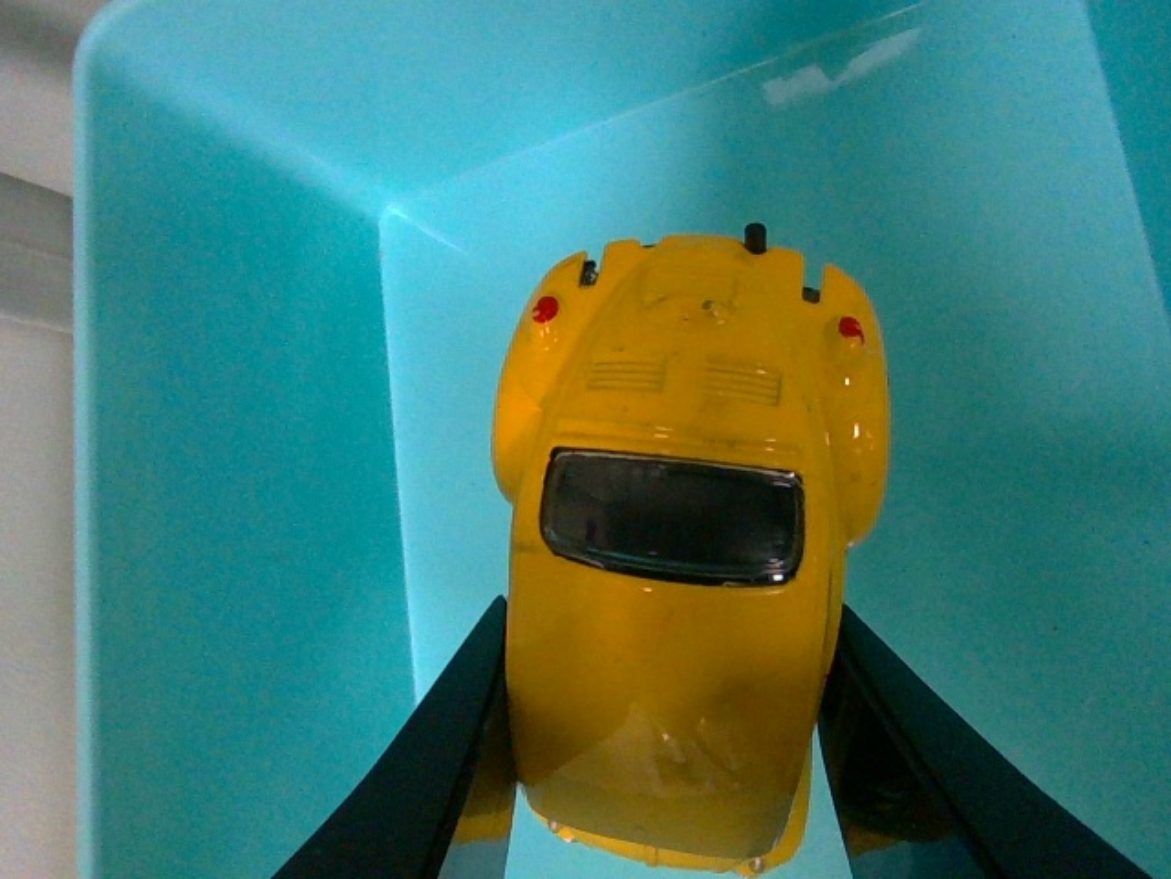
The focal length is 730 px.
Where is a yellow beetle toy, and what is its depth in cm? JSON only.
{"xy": [676, 632], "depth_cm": 7.4}
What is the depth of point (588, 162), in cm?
23.3
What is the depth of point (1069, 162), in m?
0.18
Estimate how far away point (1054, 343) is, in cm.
17.6
